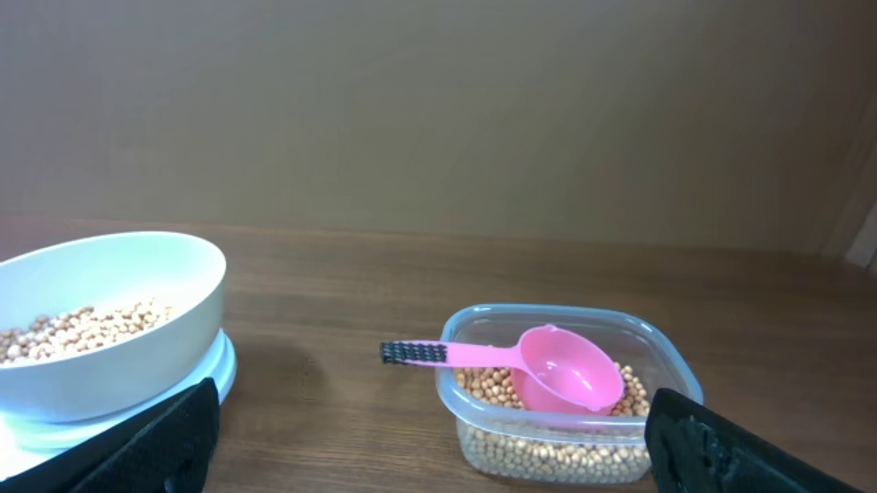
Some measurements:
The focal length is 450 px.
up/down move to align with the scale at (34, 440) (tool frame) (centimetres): 14.4 down
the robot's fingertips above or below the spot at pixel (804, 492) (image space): above
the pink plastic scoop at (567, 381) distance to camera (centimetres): 32.3
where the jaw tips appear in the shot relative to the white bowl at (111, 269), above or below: below
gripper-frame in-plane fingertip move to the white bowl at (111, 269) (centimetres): 26.8 to the left, then 9.7 down
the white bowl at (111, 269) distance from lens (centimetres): 36.3
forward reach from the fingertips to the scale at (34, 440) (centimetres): 11.7
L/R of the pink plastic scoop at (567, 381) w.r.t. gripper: right
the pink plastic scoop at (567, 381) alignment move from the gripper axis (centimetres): 9.6 to the right, then 15.3 down
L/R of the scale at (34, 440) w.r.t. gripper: left
